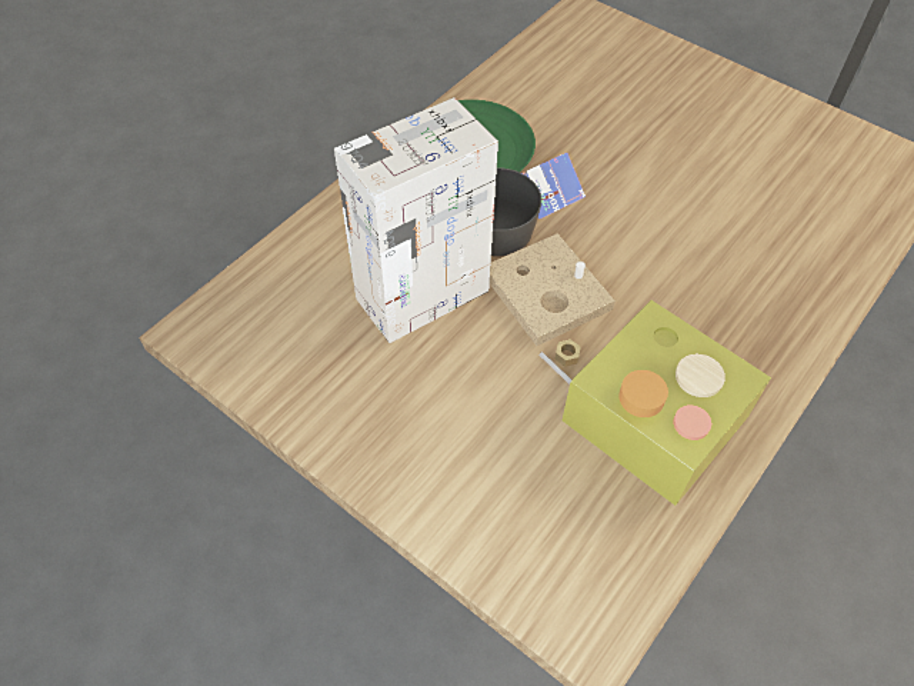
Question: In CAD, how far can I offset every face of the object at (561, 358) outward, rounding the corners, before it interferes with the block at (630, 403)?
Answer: approx. 0.03 metres

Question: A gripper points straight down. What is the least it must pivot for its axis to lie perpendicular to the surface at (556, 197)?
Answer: approx. 40 degrees

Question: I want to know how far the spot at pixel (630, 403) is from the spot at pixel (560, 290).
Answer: approx. 0.22 metres

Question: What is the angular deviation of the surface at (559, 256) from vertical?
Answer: approx. 90 degrees

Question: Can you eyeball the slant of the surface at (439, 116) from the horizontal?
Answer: approx. 0 degrees

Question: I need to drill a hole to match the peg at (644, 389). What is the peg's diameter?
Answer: approx. 0.05 metres

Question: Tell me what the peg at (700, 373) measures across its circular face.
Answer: approx. 0.05 metres

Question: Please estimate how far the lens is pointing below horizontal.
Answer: approx. 55 degrees

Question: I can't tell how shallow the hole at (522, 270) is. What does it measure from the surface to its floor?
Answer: approx. 0.01 metres

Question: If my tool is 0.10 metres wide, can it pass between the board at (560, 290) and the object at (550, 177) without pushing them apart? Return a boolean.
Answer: false

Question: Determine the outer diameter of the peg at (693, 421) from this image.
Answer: approx. 0.04 metres

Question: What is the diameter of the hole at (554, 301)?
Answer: approx. 0.03 metres

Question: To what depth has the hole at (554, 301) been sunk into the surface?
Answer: approx. 0.01 metres

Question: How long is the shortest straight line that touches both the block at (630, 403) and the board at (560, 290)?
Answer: approx. 0.05 metres

